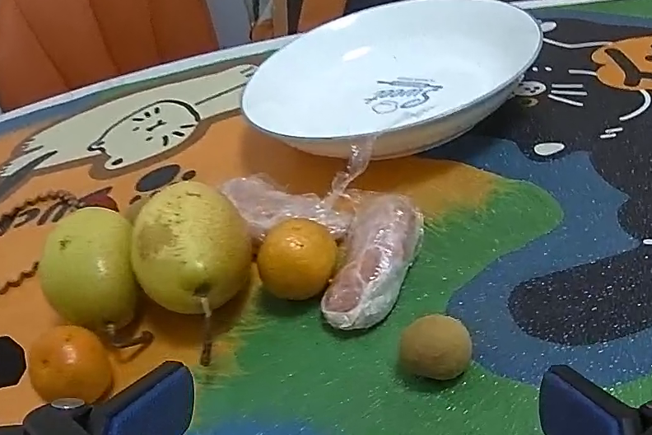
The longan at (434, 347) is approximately 2.9 cm in width.
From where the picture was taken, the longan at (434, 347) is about 23.2 cm away.
